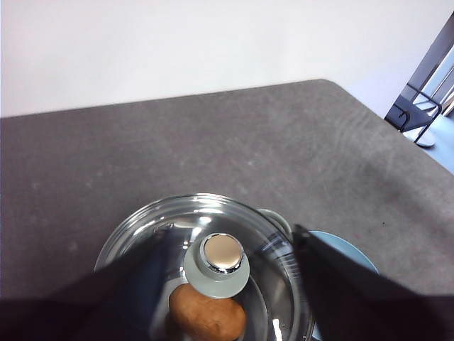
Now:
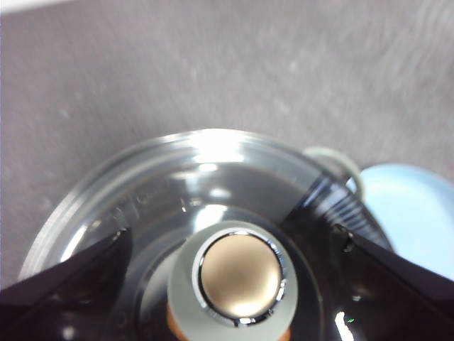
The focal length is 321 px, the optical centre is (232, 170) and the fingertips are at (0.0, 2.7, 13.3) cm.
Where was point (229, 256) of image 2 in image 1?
[218, 243]
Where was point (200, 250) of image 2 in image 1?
[203, 241]
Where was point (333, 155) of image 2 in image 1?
[275, 214]
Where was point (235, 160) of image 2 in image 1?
[217, 212]
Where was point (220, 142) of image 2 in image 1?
[208, 201]
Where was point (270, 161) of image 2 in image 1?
[238, 214]
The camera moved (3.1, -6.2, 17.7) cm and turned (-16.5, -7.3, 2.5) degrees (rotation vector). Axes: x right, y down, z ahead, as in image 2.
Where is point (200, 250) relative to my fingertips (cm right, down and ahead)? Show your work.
Same point in image 1: (203, 241)
Lens distortion: small
With the camera's turn undone = (203, 241) rotated by (16.5, 7.3, -2.5) degrees = (245, 148)
Shift in y = 148 - 250 = -102 px
Pixels from centre = 148 - 170 = -22 px
Depth = (focal length × move down - pixels from centre × move ahead) / shift = (321 × (-6.2) - (-22) × 17.7) / (-102) = (-1990.2 - (-389.4)) / (-102) = -1600.8 / (-102) = 15.7 cm
Right of the camera = (x - centre x) × depth / focal length = (200 - 232) × 15.7 / 321 = -1.6 cm
Down from the camera = (y - centre y) × depth / focal length = (250 - 170) × 15.7 / 321 = 3.9 cm
Offset = (right, down, depth) - fingertips = (-1.6, 3.9, 15.7) - (0.0, 2.7, 13.3) = (-1.6, 1.2, 2.4) cm
Between the fingers? no
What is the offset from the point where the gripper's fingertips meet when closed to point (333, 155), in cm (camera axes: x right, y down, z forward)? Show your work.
Same point in image 1: (275, 214)
Lens distortion: small
With the camera's turn undone = (275, 214) rotated by (16.5, 7.3, -2.5) degrees = (318, 118)
Shift in y = 118 - 155 = -37 px
Pixels from centre = 118 - 170 = -52 px
Depth = (focal length × move down - pixels from centre × move ahead) / shift = (321 × (-6.2) - (-52) × 17.7) / (-37) = (-1990.2 - (-920.4)) / (-37) = -1069.8 / (-37) = 28.9 cm
Right of the camera = (x - centre x) × depth / focal length = (333 - 232) × 28.9 / 321 = 9.1 cm
Down from the camera = (y - centre y) × depth / focal length = (155 - 170) × 28.9 / 321 = -1.4 cm
Offset = (right, down, depth) - fingertips = (9.1, -1.4, 28.9) - (0.0, 2.7, 13.3) = (9.1, -4.1, 15.6) cm
Between the fingers? no
